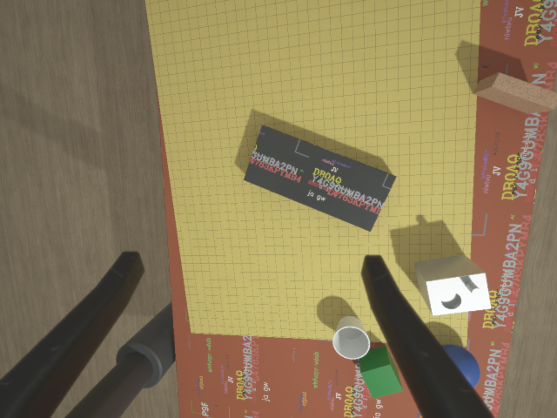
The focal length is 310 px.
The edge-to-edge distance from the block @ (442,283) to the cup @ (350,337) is 0.089 m.
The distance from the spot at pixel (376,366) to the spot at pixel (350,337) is 0.052 m.
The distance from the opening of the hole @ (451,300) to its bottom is 0.009 m.
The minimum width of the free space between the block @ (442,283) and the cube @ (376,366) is 0.098 m.
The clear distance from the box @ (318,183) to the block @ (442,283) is 0.080 m.
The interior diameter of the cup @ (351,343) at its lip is 0.047 m.
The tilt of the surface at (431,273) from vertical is 0 degrees.
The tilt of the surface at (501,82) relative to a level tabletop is 0 degrees.
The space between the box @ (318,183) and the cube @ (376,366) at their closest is 0.185 m.
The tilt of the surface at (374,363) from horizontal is 89 degrees.
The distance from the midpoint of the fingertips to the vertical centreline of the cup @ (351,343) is 0.232 m.
